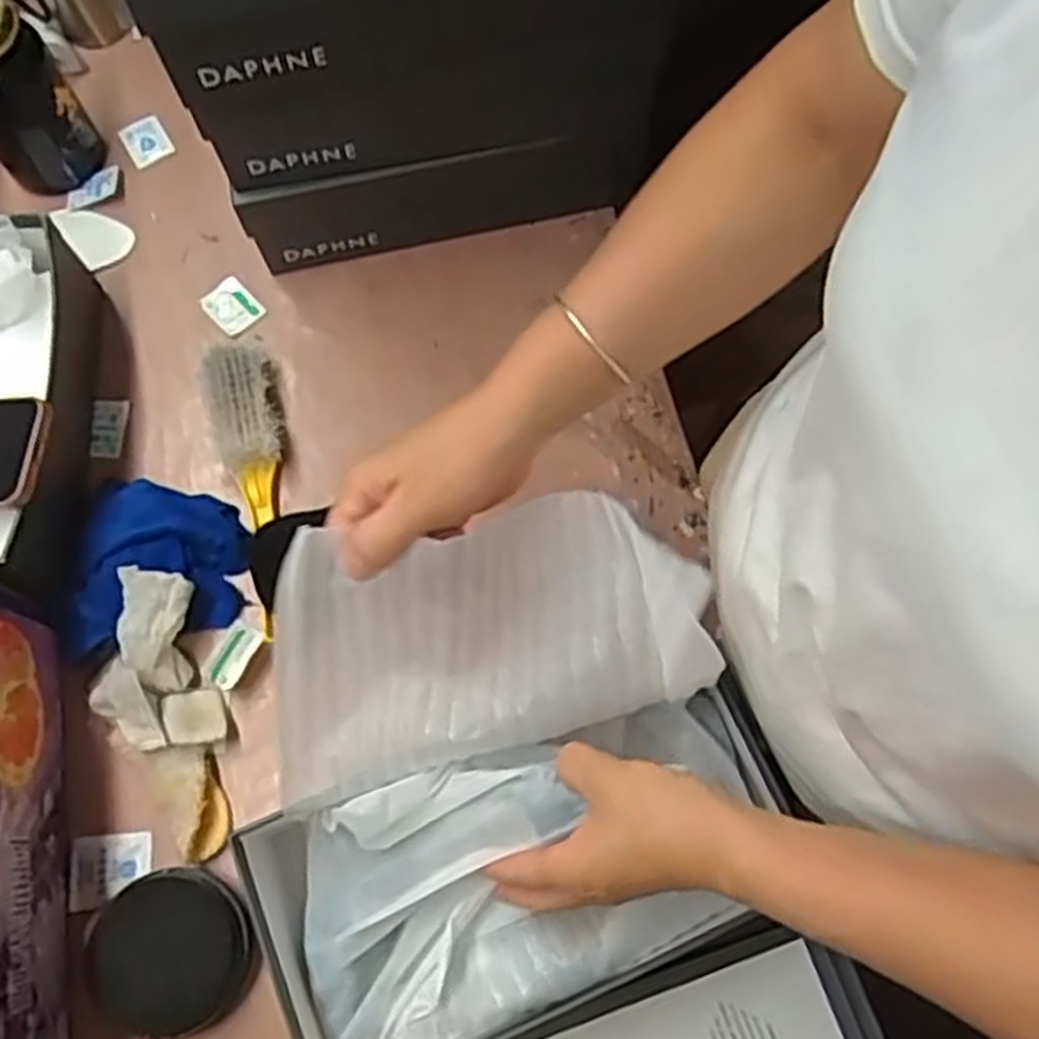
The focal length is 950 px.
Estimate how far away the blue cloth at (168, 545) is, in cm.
65.8
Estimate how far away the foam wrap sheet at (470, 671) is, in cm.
48.2
